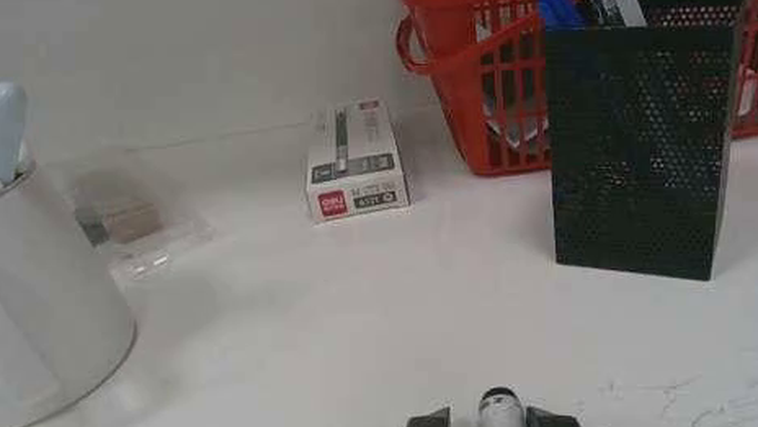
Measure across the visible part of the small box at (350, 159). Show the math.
Physical span ≈ 5.8 cm
Endpoints: (305, 168), (398, 151)
Span in the image = √((398 − 305)² + (168 − 151)²) = 95 px
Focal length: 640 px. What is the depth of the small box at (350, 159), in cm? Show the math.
Depth = focal length × physical span ÷ span in the image = 640 × 5.8 ÷ 95 = 39.1 cm
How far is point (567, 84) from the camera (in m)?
0.26
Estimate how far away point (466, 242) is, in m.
0.34
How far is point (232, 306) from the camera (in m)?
0.32
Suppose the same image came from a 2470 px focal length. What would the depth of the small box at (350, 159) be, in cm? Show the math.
Depth = focal length × physical span ÷ span in the image = 2470 × 5.8 ÷ 95 = 150.8 cm
